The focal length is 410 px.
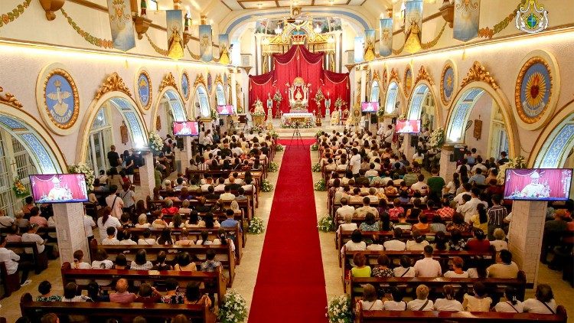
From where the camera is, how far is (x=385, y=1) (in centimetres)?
2031

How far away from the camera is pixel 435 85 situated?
47.8 feet

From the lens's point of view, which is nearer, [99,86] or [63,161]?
[63,161]

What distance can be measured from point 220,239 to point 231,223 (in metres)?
0.88

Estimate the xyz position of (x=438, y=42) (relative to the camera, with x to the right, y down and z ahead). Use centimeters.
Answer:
(492, -387, 1341)

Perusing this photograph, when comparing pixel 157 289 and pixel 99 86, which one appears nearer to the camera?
pixel 157 289

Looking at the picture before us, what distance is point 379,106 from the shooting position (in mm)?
22922

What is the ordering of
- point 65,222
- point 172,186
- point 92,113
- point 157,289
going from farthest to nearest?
point 172,186 → point 92,113 → point 65,222 → point 157,289

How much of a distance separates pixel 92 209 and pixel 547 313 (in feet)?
34.6

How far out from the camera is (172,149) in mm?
18984

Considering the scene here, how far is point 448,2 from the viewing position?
36.4ft

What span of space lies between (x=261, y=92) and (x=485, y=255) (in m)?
27.7

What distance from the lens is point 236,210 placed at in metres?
9.95

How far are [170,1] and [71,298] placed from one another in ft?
43.2

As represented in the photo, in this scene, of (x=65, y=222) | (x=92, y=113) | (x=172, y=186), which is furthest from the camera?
(x=172, y=186)

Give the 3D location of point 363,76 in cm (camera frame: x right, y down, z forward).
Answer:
(519, -582, 2809)

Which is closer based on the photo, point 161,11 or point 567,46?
point 567,46

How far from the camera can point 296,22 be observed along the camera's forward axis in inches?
1265

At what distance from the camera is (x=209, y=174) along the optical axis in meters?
14.1

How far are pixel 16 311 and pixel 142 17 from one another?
810 cm

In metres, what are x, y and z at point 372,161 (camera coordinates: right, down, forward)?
(3.04, -0.01, 14.66)

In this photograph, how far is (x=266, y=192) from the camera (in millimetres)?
14250

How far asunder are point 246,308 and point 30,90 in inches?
230
